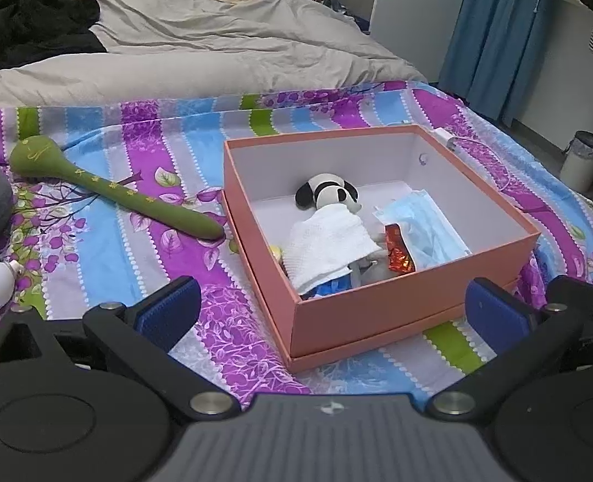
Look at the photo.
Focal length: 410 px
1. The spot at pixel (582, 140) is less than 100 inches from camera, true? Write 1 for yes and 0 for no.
1
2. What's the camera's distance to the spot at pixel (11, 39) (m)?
Somewhere near 0.817 meters.
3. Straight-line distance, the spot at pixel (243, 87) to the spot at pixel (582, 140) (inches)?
roughly 74.2 inches
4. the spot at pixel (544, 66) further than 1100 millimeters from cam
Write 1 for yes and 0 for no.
1
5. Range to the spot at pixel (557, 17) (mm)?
1765 millimeters.
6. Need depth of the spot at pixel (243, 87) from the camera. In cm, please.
It's about 83.7 centimeters away.
